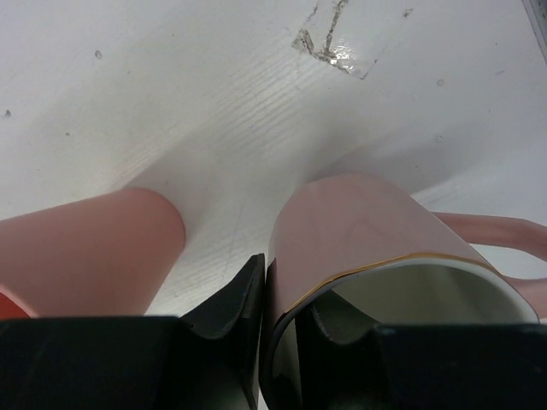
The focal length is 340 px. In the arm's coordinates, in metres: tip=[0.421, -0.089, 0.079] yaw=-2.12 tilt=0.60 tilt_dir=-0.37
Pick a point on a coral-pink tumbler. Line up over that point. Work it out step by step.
Coral-pink tumbler: at (96, 256)
Going straight down, the gripper lands at: (277, 250)
Offset right in the image ≈ -0.065 m
Offset up in the image ≈ 0.007 m
Image right, in the arm's axes = (cos(yaw), sin(yaw)) = (cos(-2.12), sin(-2.12)) = (-0.522, -0.853)
Image up, in the arm's axes = (-sin(yaw), cos(yaw)) = (0.853, -0.522)
Move = offset right × image right + offset up × image up = -0.065 × (-0.522, -0.853) + 0.007 × (0.853, -0.522) = (0.040, 0.052) m
New position = tip + move = (0.421, -0.089) + (0.040, 0.052) = (0.461, -0.037) m
Length of the move = √(0.040² + 0.052²) = 0.066 m
Lined up before the move (within 0.02 m)? 0.066 ≥ 0.02, so no
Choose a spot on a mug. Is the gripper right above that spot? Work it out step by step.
Mug: at (354, 241)
Going straight down, the gripper lands at: (277, 250)
Offset right in the image ≈ 0.029 m
Offset up in the image ≈ 0.021 m
Image right, in the arm's axes = (cos(yaw), sin(yaw)) = (cos(-2.12), sin(-2.12)) = (-0.522, -0.853)
Image up, in the arm's axes = (-sin(yaw), cos(yaw)) = (0.853, -0.522)
Move = offset right × image right + offset up × image up = 0.029 × (-0.522, -0.853) + 0.021 × (0.853, -0.522) = (0.003, -0.036) m
New position = tip + move = (0.421, -0.089) + (0.003, -0.036) = (0.424, -0.125) m
Length of the move = √(0.003² + (-0.036)²) = 0.036 m
Lined up (within 0.02 m)? 0.036 ≥ 0.02, so no
